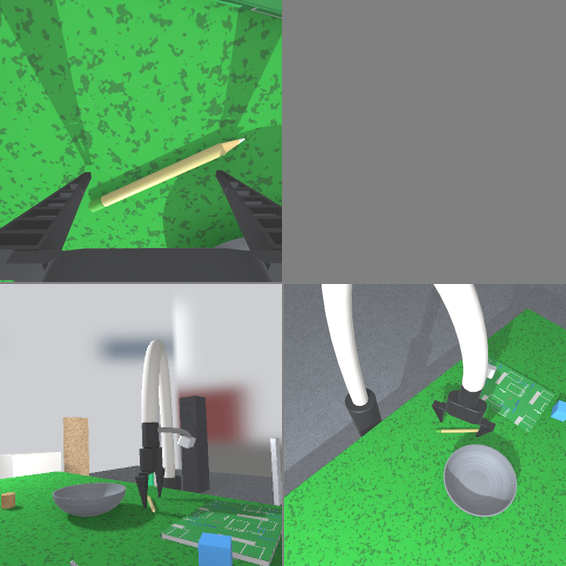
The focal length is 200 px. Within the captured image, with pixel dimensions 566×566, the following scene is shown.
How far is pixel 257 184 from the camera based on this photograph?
172 mm

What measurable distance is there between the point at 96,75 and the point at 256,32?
0.11 meters

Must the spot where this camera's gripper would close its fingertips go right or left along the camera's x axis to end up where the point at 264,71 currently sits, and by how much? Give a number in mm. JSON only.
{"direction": "right", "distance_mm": 74}

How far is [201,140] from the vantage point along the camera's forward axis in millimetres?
158

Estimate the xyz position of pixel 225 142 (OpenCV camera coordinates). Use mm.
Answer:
(66, 1, 158)

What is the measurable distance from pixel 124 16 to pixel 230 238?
0.691 feet

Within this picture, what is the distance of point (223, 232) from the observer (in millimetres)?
194

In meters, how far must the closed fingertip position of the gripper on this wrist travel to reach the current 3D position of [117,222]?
0.07

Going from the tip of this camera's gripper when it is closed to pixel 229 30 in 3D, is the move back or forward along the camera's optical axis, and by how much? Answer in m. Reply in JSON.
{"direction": "back", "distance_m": 0.036}

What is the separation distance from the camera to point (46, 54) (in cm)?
13.8

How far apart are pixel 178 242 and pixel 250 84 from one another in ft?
0.52

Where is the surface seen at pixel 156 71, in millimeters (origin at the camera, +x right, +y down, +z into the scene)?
(10, -48, 139)

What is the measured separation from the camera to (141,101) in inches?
5.82

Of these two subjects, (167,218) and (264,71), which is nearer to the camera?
(264,71)

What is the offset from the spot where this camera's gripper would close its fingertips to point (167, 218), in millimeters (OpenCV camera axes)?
(15, 46, 26)

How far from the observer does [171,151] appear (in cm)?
16.3

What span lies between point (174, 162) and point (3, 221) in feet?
0.56

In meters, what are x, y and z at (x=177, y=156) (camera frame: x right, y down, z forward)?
(0.030, 0.013, 0.164)

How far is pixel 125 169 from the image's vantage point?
0.17 meters

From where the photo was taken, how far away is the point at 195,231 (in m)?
0.20

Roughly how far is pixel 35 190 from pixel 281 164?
0.692 ft

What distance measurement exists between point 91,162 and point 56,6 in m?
0.11

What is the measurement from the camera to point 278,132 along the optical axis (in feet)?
0.50

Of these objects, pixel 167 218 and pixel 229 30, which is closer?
pixel 229 30
